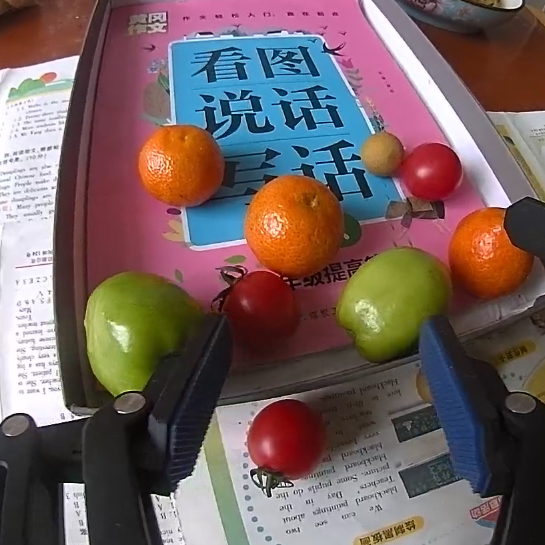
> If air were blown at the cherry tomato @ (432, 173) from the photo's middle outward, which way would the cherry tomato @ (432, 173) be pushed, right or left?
right
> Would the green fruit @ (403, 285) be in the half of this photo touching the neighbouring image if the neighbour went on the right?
yes
